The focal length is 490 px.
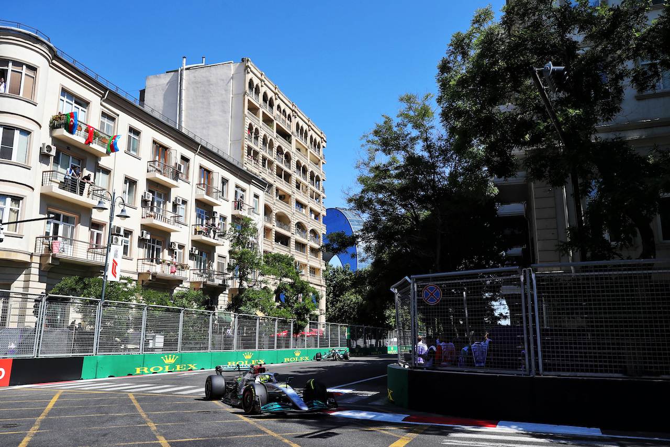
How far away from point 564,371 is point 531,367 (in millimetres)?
548

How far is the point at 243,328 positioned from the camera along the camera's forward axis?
85.5ft

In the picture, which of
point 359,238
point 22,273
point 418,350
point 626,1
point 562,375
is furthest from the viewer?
point 359,238

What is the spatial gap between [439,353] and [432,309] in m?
0.91

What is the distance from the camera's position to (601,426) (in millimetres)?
8398

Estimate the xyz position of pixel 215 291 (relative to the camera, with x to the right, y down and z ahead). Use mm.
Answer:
(-9424, 5406, 39125)

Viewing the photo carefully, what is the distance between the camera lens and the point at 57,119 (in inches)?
1024

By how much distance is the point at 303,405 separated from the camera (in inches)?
381

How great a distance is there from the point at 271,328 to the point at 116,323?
453 inches

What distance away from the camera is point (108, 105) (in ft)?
97.8

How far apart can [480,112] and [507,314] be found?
7.78m

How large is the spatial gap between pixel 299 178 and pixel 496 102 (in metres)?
46.0

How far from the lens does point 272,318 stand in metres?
29.8

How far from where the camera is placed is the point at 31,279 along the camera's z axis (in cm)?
2439

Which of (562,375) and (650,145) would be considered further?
(650,145)

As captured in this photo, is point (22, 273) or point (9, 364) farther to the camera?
point (22, 273)

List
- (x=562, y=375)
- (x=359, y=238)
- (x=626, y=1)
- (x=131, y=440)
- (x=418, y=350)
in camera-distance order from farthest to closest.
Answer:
(x=359, y=238)
(x=626, y=1)
(x=418, y=350)
(x=562, y=375)
(x=131, y=440)

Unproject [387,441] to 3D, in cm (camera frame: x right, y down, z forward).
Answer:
(77, 323, 734)

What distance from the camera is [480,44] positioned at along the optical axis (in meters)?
15.0

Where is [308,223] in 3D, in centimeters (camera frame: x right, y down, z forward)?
(-330, -3, 6175)

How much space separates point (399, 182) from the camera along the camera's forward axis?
2764 cm

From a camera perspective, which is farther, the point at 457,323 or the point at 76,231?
the point at 76,231

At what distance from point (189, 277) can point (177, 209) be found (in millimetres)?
5006
